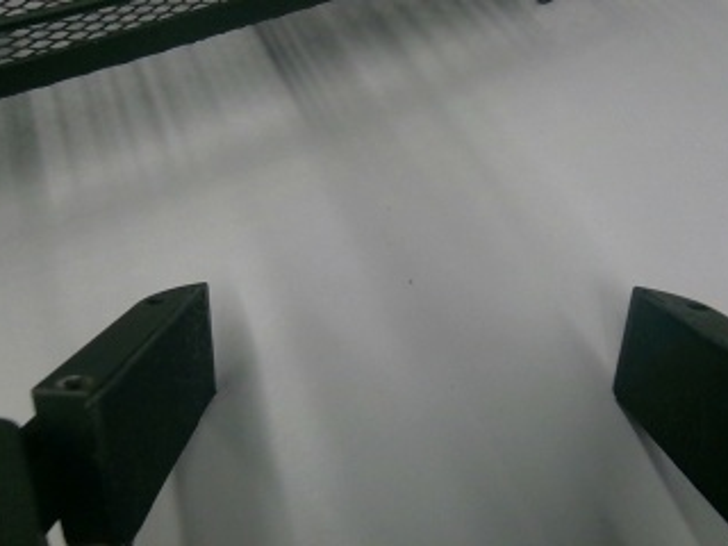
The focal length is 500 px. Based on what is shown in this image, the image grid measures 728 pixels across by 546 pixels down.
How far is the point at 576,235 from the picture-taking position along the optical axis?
12.2 cm

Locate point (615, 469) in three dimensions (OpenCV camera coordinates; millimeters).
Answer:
(49, 38, 96)

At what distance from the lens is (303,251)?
12.0 centimetres

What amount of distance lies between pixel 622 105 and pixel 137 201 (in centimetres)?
13.7

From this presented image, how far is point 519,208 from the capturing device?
4.95 inches

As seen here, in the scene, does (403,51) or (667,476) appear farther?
(403,51)

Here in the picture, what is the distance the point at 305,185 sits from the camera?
0.13m

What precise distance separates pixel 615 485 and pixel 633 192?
0.07m

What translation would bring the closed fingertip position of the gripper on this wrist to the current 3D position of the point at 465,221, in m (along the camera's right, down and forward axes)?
(0.016, -0.019, 0.012)

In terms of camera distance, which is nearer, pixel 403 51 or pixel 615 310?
pixel 615 310

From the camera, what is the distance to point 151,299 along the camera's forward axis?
8.0cm

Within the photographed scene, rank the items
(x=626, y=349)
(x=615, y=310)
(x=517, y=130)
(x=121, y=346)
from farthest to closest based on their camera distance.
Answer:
(x=517, y=130) > (x=615, y=310) > (x=626, y=349) > (x=121, y=346)

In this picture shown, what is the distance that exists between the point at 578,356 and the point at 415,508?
48 millimetres

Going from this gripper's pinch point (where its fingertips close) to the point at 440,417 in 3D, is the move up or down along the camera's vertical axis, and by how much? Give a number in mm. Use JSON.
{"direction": "down", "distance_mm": 23}

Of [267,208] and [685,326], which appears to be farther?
[267,208]

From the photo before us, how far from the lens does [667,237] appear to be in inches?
4.76

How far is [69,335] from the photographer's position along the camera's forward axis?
0.361 ft

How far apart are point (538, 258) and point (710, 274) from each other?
0.04m

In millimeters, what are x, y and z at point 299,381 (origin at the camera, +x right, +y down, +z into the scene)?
(-14, 23, 105)

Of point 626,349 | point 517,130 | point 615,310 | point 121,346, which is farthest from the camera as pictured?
point 517,130

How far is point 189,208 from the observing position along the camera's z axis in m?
0.13

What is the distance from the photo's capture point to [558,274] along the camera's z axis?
0.12m

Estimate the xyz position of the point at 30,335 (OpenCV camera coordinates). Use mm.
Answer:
(-74, 14, 110)

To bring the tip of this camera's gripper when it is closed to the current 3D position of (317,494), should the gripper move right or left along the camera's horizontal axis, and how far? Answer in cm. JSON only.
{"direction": "left", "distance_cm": 1.8}

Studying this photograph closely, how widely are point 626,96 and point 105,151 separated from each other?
5.89 inches

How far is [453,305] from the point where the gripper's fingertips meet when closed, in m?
0.01

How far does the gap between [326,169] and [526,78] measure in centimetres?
6.8
